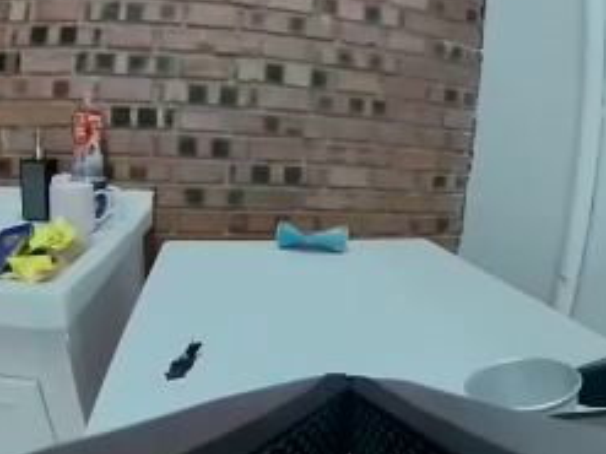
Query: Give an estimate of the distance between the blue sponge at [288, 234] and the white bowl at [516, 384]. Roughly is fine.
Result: 21 in
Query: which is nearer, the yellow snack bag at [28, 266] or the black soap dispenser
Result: the yellow snack bag
